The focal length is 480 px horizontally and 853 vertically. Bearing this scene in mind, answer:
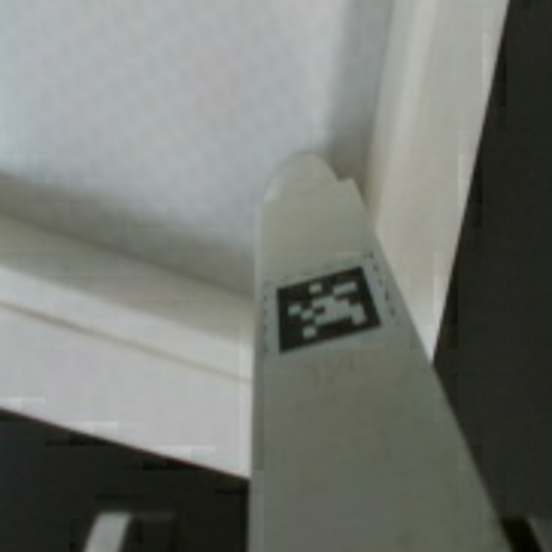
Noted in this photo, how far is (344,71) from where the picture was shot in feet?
0.55

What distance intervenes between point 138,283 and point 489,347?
5.44 inches

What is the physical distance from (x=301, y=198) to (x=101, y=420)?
0.272 ft

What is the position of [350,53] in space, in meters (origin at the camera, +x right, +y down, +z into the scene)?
(0.026, -0.044, 0.167)

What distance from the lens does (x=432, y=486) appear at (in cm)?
6.3

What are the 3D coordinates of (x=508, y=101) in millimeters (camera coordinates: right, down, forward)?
(84, -36, 173)

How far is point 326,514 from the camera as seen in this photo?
6.4 centimetres

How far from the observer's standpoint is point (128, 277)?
17.3 centimetres

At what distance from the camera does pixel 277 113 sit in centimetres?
17.0

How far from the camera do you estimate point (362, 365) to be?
8.5 centimetres

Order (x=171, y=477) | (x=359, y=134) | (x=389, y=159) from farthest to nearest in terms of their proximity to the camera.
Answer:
(x=171, y=477)
(x=359, y=134)
(x=389, y=159)

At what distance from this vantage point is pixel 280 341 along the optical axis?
0.10m

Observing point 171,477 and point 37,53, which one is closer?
point 37,53

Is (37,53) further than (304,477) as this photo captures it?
Yes

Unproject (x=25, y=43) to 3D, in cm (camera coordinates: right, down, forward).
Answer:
(-8.3, -4.3, 16.4)

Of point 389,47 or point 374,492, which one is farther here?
point 389,47

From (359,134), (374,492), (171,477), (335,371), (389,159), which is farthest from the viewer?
(171,477)

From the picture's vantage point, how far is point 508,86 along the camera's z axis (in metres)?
0.17

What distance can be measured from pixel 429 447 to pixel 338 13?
11.6 centimetres

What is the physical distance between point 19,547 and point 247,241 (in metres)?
0.12

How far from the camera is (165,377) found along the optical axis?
0.17m

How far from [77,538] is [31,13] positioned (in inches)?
4.66
